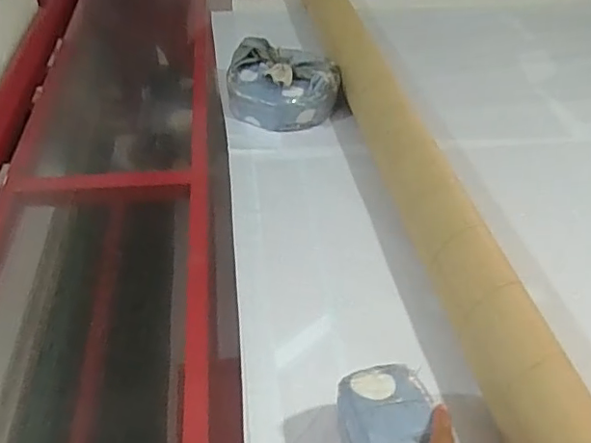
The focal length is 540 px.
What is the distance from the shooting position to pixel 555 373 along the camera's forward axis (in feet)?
1.898

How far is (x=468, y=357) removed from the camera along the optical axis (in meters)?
0.661

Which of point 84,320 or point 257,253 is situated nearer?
point 257,253

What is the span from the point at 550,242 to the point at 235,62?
0.714 metres

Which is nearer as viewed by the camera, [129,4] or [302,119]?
[302,119]

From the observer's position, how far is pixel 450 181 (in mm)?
839

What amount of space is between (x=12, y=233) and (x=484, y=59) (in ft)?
3.797

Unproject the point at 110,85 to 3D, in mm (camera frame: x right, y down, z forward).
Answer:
(-637, -469, 1851)

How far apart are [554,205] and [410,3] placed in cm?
86.4

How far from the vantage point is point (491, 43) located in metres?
1.421

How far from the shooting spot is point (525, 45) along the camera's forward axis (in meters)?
1.407

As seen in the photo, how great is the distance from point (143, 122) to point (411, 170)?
1034mm

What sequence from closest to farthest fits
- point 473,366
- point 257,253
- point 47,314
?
point 473,366, point 257,253, point 47,314

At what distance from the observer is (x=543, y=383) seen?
22.55 inches

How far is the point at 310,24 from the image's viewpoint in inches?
54.05

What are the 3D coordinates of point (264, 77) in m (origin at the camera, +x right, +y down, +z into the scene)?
(-0.064, -0.298, 1.114)

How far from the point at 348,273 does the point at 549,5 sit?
3.855 ft

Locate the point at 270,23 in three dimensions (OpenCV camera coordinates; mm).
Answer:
(-70, -551, 1496)

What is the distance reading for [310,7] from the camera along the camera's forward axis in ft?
4.630

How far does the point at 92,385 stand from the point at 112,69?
3.943ft

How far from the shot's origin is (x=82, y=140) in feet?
4.485

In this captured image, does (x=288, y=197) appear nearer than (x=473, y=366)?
No

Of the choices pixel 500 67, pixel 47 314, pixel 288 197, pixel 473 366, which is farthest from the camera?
pixel 500 67
